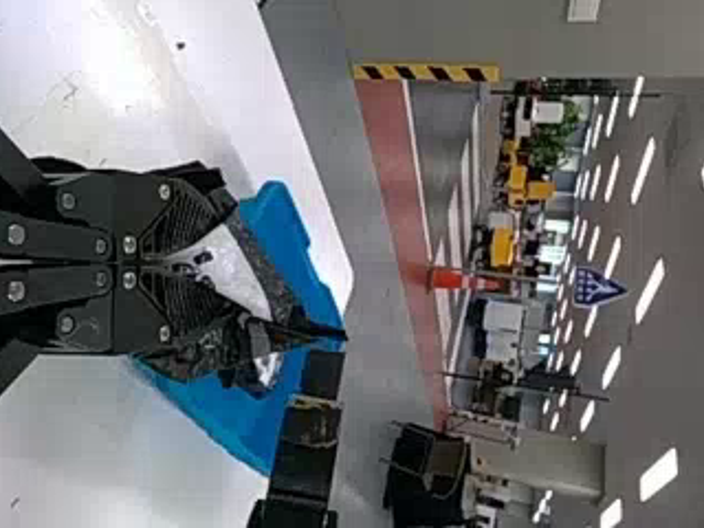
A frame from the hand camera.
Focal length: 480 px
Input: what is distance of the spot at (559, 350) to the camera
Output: I'd say 26.5 ft.
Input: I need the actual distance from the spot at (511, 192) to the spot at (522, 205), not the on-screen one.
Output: Roughly 1.1 ft in a straight line.
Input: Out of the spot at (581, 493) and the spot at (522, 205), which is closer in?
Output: That would be the spot at (581, 493).
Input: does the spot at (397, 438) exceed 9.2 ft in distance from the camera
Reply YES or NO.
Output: YES
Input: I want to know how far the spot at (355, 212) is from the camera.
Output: I'd say 9.9 ft.
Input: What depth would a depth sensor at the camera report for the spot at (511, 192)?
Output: 29.0 ft from the camera.
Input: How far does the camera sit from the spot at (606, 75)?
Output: 7.3 ft, roughly.
